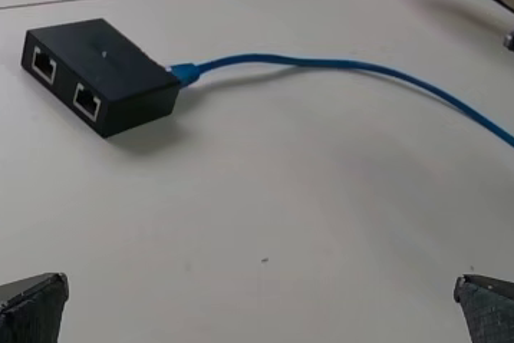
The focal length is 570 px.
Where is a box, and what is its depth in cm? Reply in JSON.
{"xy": [101, 75], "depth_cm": 24.3}
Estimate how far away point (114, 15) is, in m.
0.318
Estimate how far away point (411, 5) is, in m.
0.527
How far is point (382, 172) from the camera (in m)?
0.306
